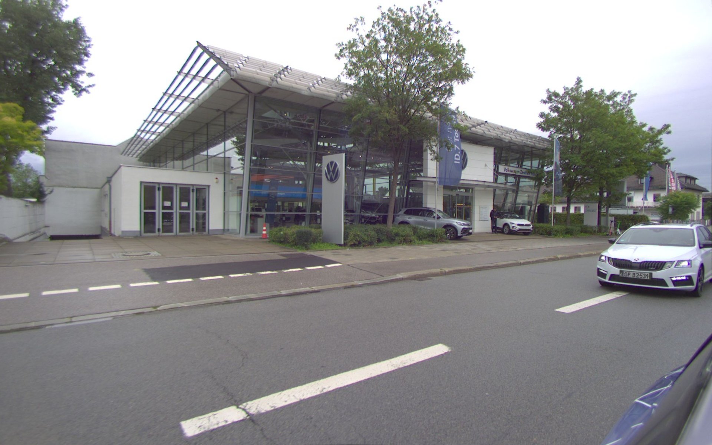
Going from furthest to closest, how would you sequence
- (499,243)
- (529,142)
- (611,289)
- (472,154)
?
(529,142), (472,154), (499,243), (611,289)

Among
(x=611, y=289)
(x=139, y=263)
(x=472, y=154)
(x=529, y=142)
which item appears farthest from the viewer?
(x=529, y=142)

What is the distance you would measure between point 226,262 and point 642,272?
9969 mm

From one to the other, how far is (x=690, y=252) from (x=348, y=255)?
8672 mm

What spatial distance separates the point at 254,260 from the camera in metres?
10.9

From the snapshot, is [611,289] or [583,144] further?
[583,144]

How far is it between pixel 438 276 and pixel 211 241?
10.3 m

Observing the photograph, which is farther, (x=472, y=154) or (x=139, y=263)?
(x=472, y=154)

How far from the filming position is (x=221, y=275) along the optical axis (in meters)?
8.90

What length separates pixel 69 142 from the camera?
3801 centimetres

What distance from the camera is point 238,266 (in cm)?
999

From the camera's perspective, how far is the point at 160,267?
933 centimetres

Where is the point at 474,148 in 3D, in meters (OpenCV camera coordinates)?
(8.65, -4.70, 25.83)

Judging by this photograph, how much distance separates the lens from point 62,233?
33874 mm

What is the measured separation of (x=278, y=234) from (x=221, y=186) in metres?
6.92

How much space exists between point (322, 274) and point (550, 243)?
49.8ft

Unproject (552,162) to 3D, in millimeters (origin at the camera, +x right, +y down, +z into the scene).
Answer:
(15911, -4202, 29115)

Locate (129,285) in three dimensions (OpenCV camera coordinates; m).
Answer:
(-4.60, 1.34, 7.64)

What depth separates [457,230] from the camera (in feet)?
65.2

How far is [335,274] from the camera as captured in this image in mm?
9532

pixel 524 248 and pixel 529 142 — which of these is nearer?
pixel 524 248

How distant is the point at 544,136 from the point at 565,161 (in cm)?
453

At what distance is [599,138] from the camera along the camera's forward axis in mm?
24908
